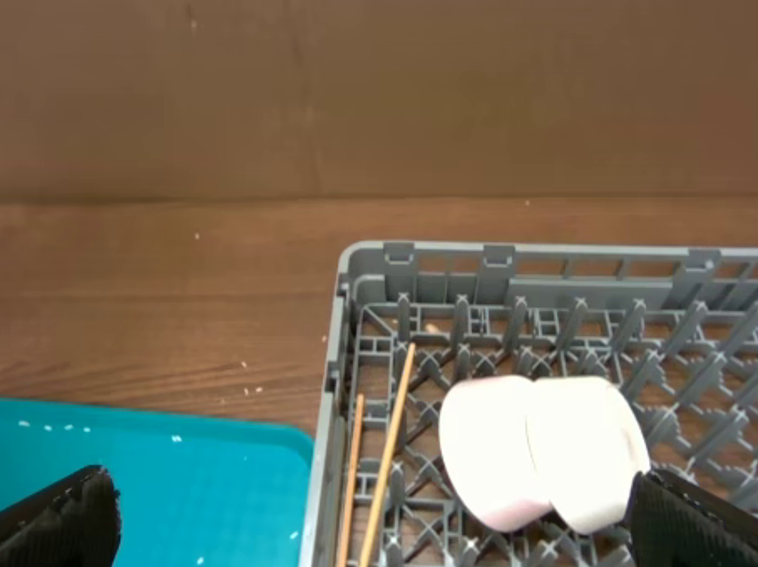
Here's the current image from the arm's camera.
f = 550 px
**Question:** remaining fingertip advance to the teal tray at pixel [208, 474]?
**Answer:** 311 millimetres.

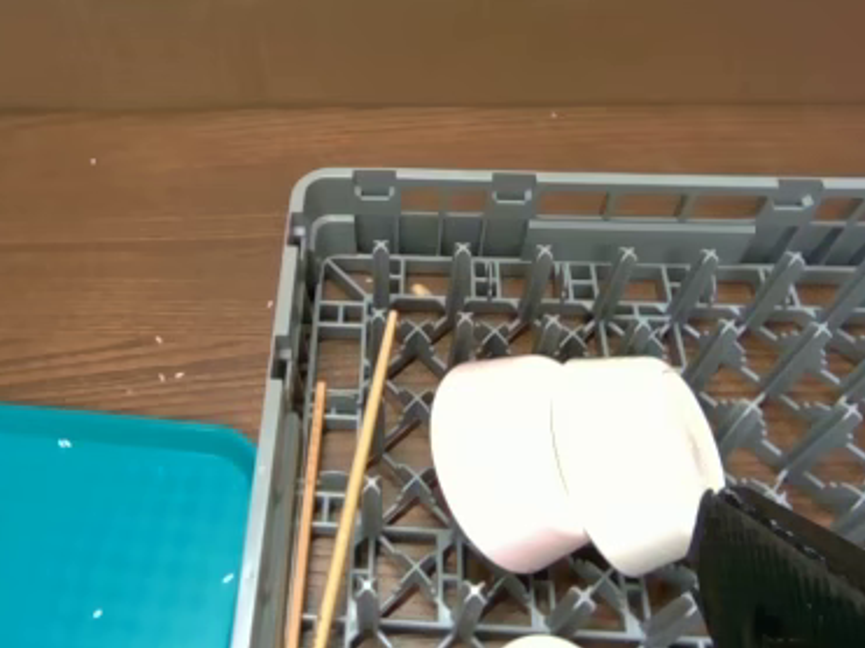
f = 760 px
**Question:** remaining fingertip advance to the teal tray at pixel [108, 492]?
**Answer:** 311 millimetres.

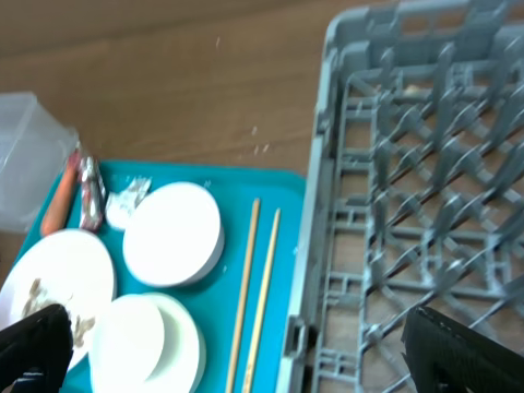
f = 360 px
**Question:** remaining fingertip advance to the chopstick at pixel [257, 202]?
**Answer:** 314 millimetres.

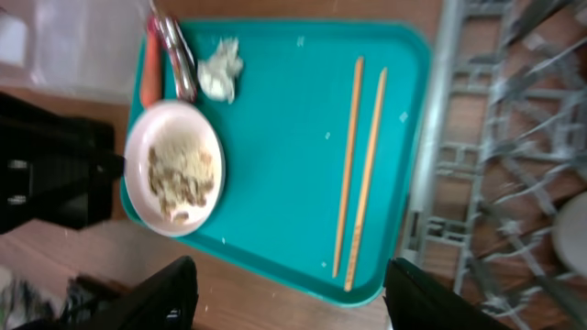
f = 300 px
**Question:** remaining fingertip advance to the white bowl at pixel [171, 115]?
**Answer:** 342 millimetres.

